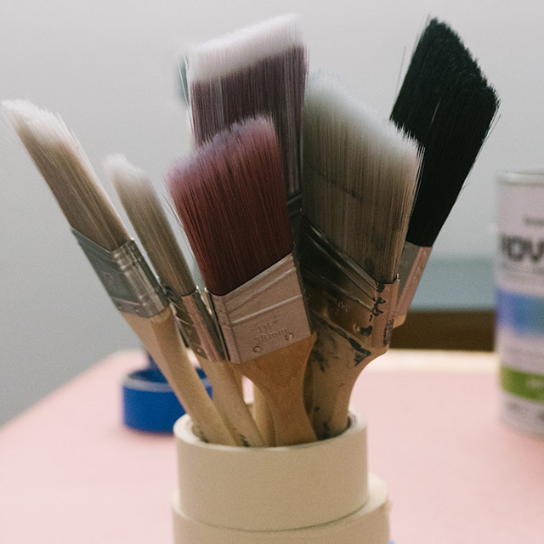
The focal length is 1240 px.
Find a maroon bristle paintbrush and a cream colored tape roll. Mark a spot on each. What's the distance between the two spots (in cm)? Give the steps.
Maroon bristle paintbrush: pixel (249, 263), depth ≈ 58.8 cm
Cream colored tape roll: pixel (271, 481), depth ≈ 62.9 cm
Gap across the image ≈ 11.1 cm
Depth gap = 62.9 - 58.8 = 4.1 cm
Distance = sqrt(gap across the image^2 + depth gap^2) = sqrt(11.1^2 + 4.1^2) = 11.8 cm
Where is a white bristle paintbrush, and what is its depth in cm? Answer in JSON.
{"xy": [255, 92], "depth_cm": 61.6}
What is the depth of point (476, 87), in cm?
63.0
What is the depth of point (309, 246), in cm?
63.8
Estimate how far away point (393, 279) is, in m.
0.600
